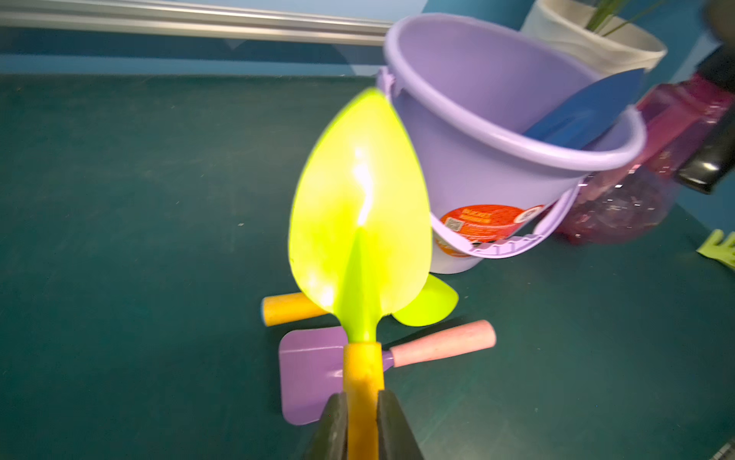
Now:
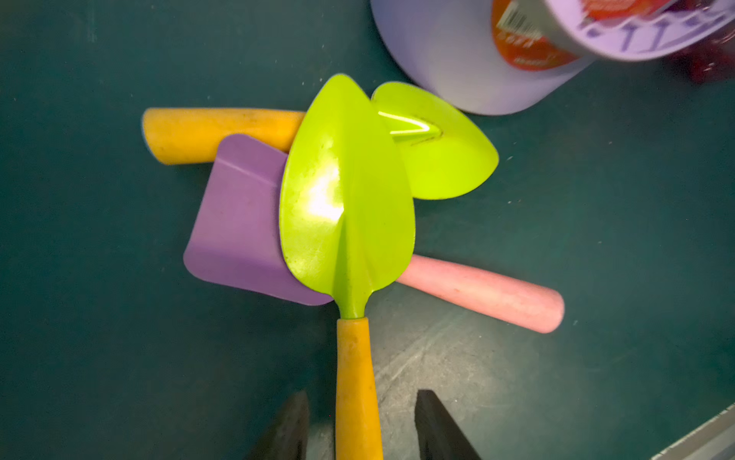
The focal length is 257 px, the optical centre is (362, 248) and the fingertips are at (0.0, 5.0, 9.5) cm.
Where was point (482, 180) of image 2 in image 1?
[450, 311]
